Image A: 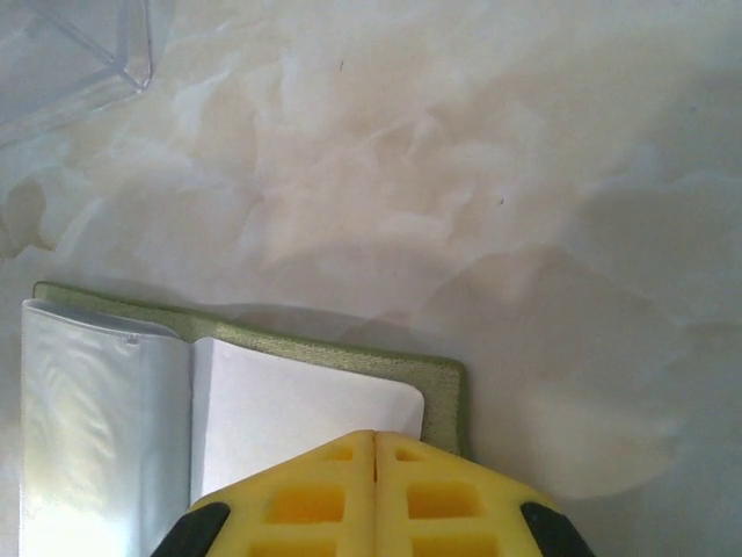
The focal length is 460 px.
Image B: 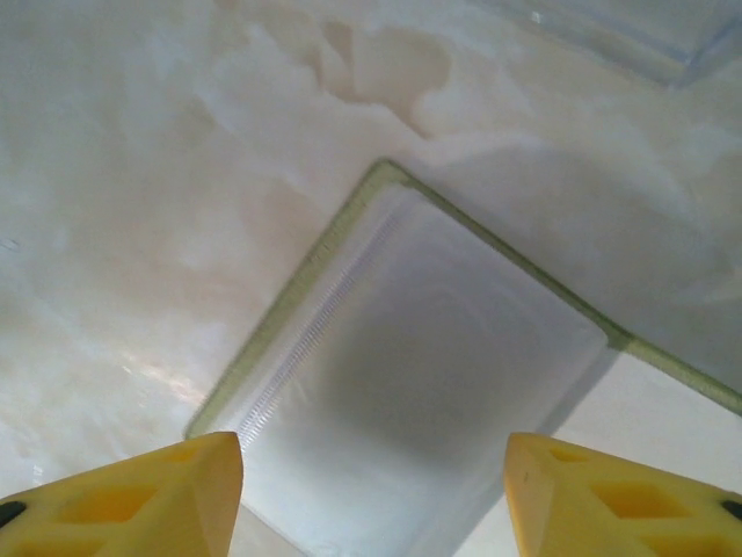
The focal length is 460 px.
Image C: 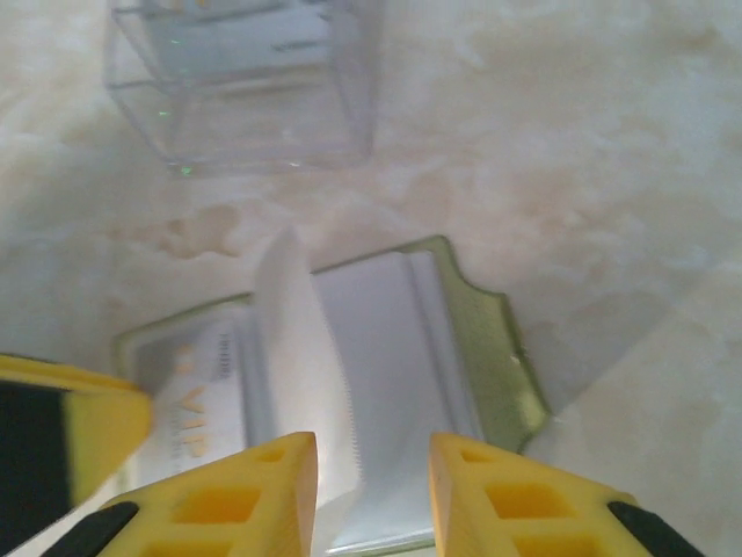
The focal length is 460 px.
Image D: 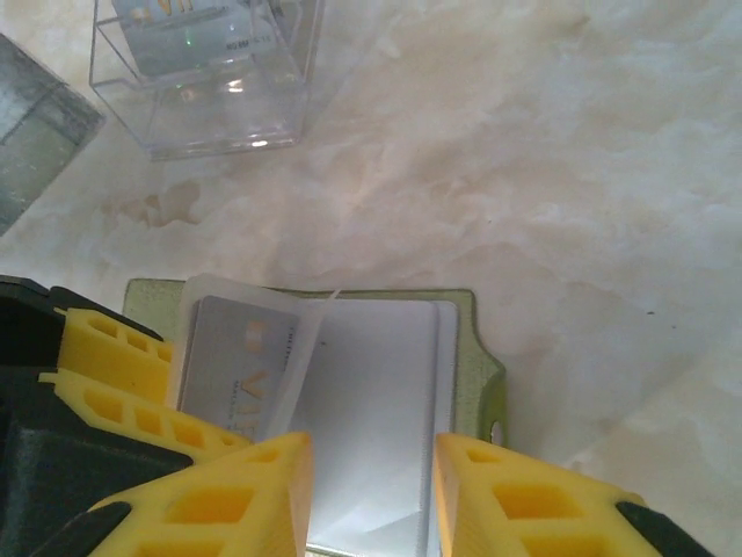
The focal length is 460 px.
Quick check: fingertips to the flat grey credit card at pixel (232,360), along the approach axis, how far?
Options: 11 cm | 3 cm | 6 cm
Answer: 6 cm
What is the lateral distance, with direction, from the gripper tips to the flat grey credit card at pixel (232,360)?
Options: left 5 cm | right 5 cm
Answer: left 5 cm
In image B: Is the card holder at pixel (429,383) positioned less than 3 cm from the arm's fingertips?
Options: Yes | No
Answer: No
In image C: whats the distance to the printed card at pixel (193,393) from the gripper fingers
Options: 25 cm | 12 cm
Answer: 12 cm
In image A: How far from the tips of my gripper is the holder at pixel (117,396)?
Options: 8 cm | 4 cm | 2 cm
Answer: 8 cm
